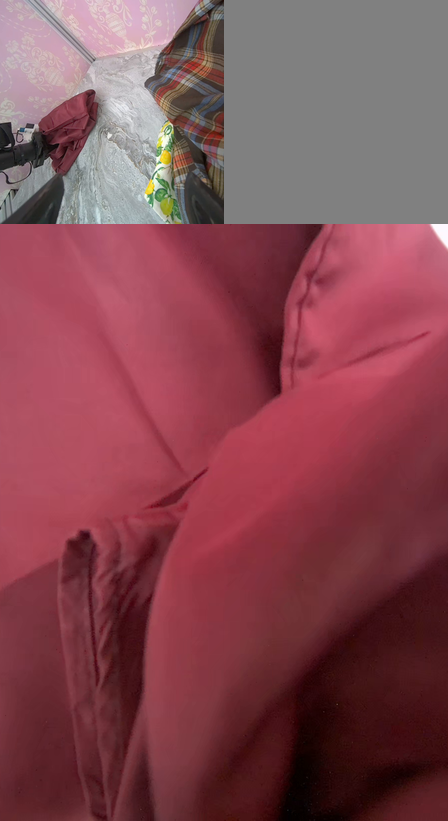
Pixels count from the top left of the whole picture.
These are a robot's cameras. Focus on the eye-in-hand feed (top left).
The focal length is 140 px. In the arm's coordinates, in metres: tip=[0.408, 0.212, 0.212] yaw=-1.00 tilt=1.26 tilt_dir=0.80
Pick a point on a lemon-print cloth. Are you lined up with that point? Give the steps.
Lemon-print cloth: at (162, 168)
Where the gripper would land if lowered vertically: (193, 206)
Gap right in the image ≈ -0.020 m
Gap up in the image ≈ 0.046 m
Image right, in the arm's axes = (cos(yaw), sin(yaw)) = (cos(-1.00), sin(-1.00)) = (0.540, -0.841)
Image up, in the arm's axes = (-sin(yaw), cos(yaw)) = (0.841, 0.540)
Move = gap right × image right + gap up × image up = -0.020 × (0.540, -0.841) + 0.046 × (0.841, 0.540) = (0.028, 0.042) m
New position = tip + move = (0.408, 0.212) + (0.028, 0.042) = (0.436, 0.254) m
Distance to move = √(0.028² + 0.042²) = 0.050 m
Lined up (within 0.02 m)? 0.050 ≥ 0.02, so no
